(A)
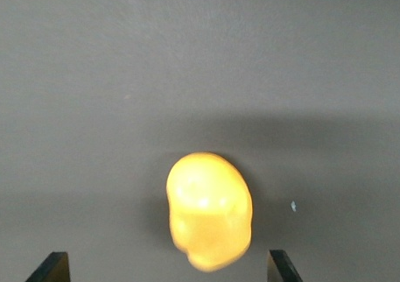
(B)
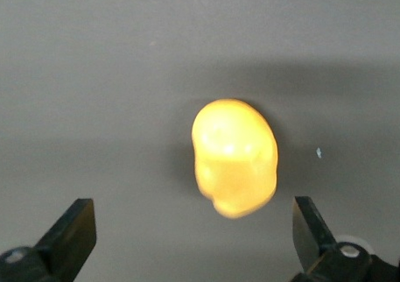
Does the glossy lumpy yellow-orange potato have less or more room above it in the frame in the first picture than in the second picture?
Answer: more
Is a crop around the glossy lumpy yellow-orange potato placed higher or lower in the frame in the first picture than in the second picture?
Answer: lower
